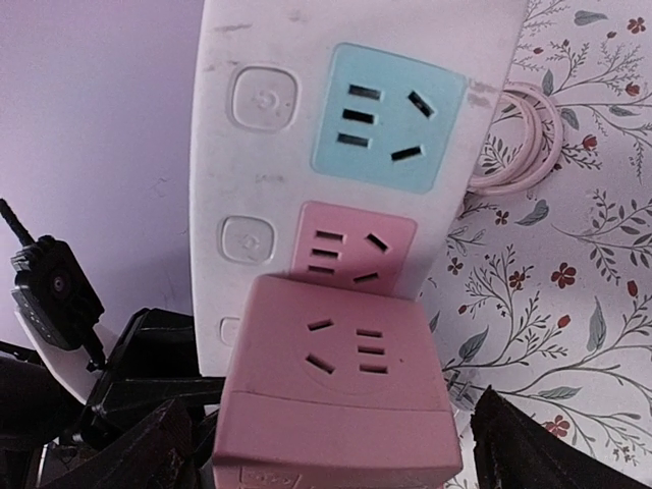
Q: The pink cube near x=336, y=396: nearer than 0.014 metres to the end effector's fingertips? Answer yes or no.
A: No.
